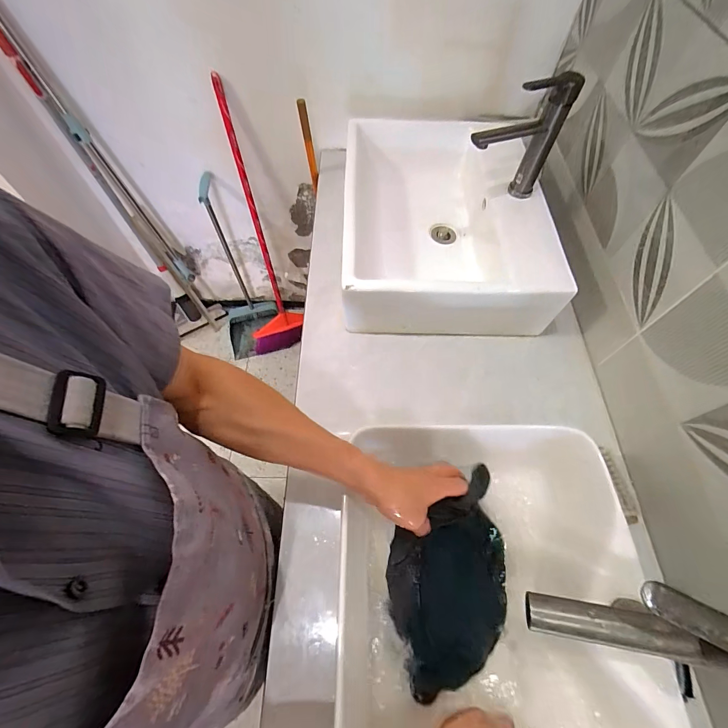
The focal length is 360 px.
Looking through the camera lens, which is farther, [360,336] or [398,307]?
[360,336]

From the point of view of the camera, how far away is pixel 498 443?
0.535 meters

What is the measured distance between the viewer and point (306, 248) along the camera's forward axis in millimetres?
1390

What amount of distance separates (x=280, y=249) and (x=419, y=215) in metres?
0.608

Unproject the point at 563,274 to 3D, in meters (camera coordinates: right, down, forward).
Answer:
(0.356, -0.160, 0.636)

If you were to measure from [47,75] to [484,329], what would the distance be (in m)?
1.186

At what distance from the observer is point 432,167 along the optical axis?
3.003 feet

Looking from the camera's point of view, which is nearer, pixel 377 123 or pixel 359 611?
pixel 359 611

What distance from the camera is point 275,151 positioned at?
103.4 centimetres

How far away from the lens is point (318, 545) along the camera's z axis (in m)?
0.562

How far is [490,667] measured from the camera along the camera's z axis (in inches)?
18.23

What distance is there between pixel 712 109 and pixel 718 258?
208 mm

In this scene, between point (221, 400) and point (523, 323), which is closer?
point (221, 400)

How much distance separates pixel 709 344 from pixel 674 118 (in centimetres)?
35.4

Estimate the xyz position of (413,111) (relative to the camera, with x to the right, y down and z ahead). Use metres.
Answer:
(0.134, -0.681, 0.963)

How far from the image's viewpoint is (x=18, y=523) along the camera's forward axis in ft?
0.571

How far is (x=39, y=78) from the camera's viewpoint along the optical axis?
0.843 m

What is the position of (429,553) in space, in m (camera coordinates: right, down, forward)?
(0.093, 0.271, 0.510)

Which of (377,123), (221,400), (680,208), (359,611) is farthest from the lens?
(377,123)

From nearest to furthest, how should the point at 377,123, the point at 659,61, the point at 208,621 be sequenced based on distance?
the point at 208,621
the point at 659,61
the point at 377,123

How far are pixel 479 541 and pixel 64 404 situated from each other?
52.1 cm

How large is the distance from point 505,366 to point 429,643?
1.585 feet

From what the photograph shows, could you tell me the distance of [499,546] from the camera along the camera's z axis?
1.711ft
